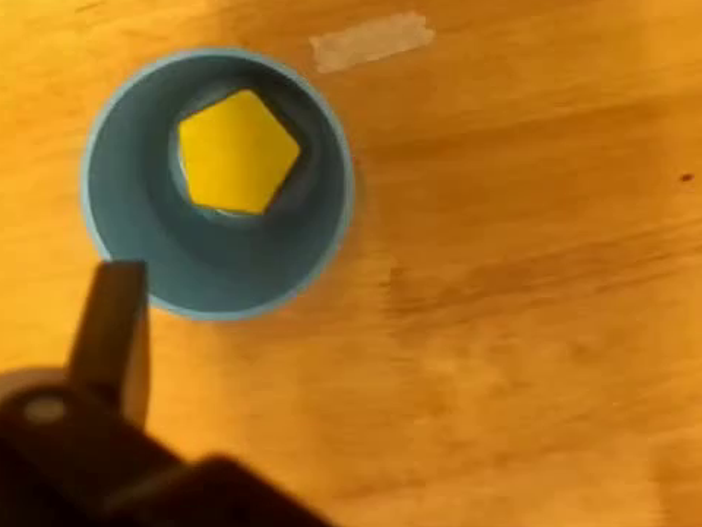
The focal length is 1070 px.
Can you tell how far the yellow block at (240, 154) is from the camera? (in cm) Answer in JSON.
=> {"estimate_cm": 37.4}
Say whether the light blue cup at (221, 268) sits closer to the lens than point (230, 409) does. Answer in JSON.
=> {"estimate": true}
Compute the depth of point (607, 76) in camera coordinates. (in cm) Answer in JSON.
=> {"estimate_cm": 38.3}
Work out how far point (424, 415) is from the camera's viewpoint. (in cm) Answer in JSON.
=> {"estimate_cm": 41.1}
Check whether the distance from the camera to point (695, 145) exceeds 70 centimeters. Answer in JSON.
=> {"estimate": false}
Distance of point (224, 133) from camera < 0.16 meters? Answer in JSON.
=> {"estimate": false}
